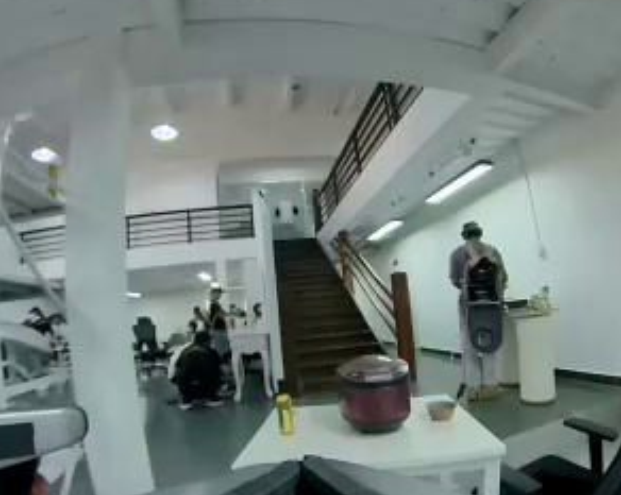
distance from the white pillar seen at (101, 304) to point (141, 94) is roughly 738 centimetres
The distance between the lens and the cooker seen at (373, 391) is 92 centimetres.
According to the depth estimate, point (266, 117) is 826 centimetres from the camera.
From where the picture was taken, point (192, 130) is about 789 centimetres away.
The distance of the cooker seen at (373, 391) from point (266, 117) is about 839 centimetres.
